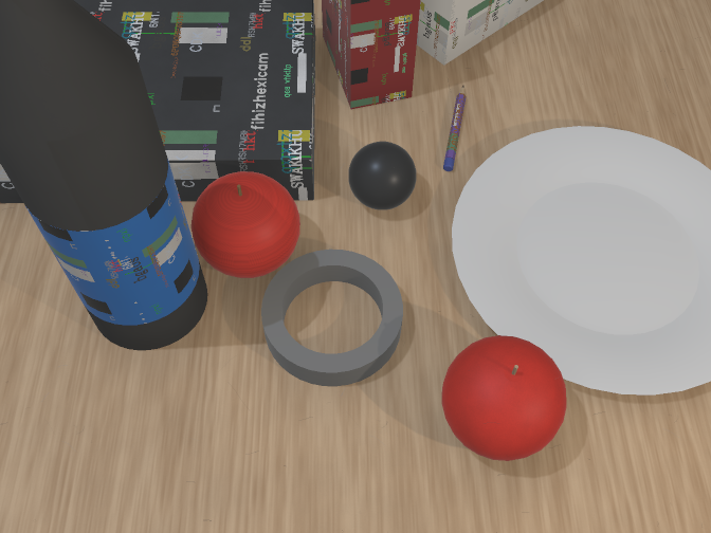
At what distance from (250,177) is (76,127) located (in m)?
0.202

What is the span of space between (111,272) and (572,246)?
0.362 meters

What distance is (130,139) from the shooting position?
420 mm

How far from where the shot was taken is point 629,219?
2.126 feet

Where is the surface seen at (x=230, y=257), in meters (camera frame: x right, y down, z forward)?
(-0.092, -0.007, 0.569)

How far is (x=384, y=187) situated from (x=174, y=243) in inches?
7.17

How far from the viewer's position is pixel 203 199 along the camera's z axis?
1.894 feet

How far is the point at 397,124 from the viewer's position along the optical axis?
71.0 centimetres

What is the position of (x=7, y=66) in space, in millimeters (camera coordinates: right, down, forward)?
(-164, -95, 371)

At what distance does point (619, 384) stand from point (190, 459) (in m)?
0.310

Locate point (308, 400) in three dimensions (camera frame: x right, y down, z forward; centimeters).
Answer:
(-3.4, 9.7, 56.4)

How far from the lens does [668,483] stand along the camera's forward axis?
530 millimetres

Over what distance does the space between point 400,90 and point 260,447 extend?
1.161 ft

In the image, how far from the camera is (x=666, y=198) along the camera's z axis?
658mm

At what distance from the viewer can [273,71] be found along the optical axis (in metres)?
0.668

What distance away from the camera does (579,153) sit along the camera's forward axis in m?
0.677

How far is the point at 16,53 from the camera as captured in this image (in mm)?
368
